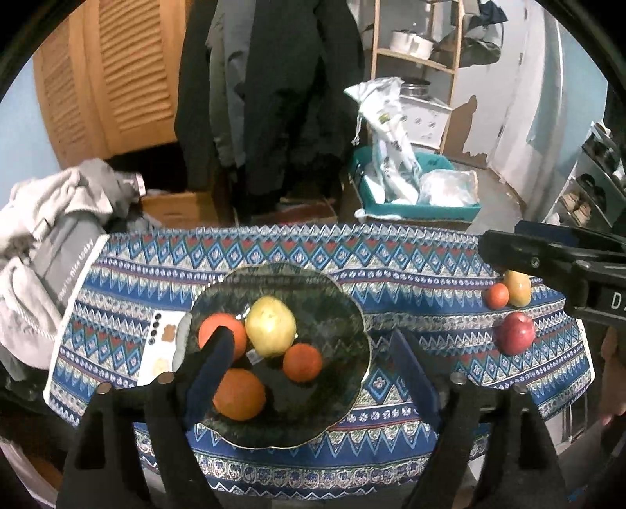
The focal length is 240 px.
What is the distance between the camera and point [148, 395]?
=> 0.060 m
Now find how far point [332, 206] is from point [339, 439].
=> 0.705 m
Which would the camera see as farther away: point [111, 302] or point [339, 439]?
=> point [111, 302]
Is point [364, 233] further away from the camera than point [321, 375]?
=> yep
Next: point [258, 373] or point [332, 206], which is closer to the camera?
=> point [258, 373]
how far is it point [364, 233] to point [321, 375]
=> 0.244 m
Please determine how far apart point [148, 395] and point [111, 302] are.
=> 0.401 m
